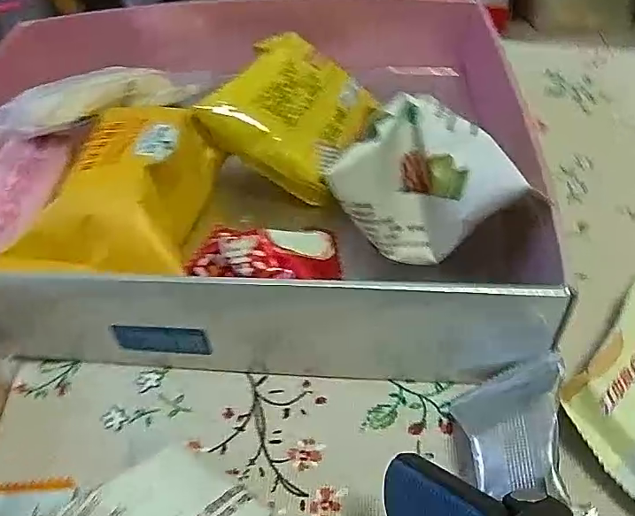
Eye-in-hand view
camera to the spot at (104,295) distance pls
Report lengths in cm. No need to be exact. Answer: Estimated at 19cm.
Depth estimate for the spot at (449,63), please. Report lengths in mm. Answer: Approximately 338mm.
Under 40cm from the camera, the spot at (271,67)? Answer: yes
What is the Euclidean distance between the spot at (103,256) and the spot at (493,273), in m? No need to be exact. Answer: Somewhere around 0.14m.
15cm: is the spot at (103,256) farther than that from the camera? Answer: yes
